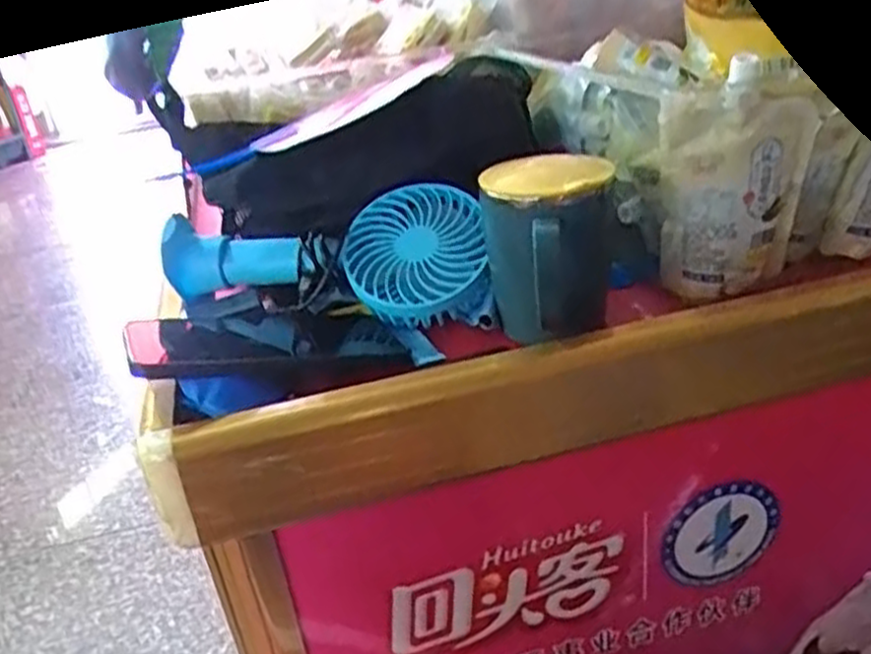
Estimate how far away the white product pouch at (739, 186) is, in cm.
49.3
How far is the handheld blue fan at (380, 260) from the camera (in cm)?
56.2
